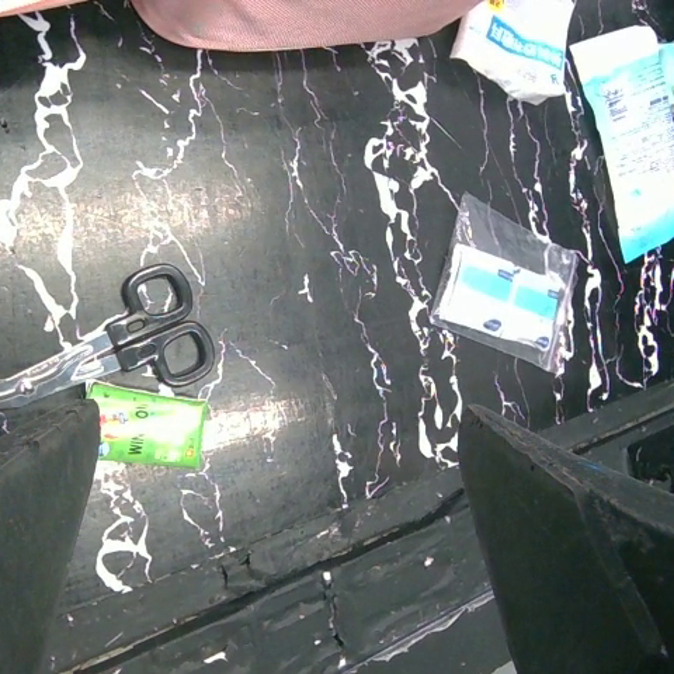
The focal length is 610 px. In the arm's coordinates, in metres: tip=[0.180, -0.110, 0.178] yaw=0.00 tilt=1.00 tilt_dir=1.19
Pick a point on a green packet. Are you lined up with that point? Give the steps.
Green packet: pixel (148, 426)
Going straight down, the gripper lands at: (118, 386)
Offset right in the picture ~ 0.013 m
Offset up in the picture ~ -0.019 m
Picture right, in the arm's axes = (cos(yaw), sin(yaw)) = (cos(0.00), sin(0.00)) = (1.000, 0.000)
Picture up, in the arm's axes = (-sin(yaw), cos(yaw)) = (0.000, 1.000)
Move = offset right * picture right + offset up * picture up = 0.013 * (1.000, 0.000) + (-0.019) * (0.000, 1.000) = (0.013, -0.019) m
New position = tip + move = (0.180, -0.110) + (0.013, -0.019) = (0.193, -0.129) m
Distance to move = sqrt(0.013**2 + (-0.019)**2) = 0.023 m
Lined up (within 0.02 m)? 0.023 >= 0.02, so no
